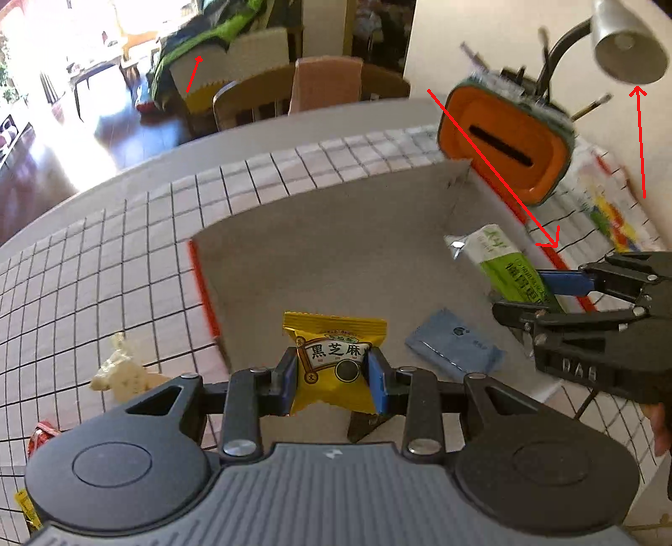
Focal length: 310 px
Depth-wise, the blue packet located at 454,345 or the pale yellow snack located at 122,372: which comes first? pale yellow snack
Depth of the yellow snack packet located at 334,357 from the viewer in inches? 5.7
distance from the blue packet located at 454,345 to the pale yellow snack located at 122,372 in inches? 11.7
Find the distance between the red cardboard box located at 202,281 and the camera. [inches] 7.7
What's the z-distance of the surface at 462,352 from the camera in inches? 10.3
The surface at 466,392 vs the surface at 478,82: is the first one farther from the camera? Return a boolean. False
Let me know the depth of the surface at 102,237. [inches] 13.4
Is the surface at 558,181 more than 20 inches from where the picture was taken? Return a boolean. False
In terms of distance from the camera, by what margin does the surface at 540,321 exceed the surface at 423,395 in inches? 2.3
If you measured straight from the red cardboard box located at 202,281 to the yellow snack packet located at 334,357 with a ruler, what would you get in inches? 4.2
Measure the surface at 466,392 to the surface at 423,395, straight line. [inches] 0.6
